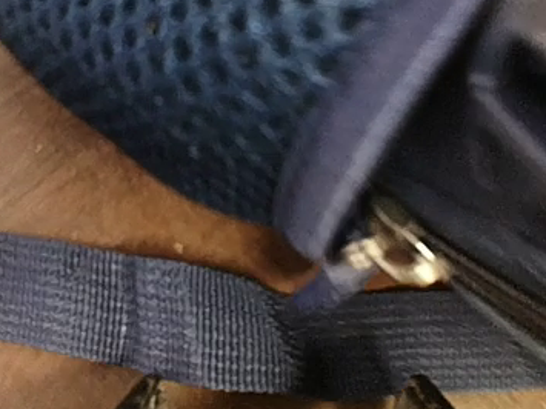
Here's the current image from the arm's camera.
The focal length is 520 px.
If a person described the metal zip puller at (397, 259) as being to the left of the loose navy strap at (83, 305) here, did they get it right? no
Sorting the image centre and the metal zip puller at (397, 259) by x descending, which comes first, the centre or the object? the object
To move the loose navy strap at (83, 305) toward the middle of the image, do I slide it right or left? right
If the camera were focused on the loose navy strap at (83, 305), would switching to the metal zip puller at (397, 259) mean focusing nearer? yes
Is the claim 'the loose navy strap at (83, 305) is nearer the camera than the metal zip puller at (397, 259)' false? yes
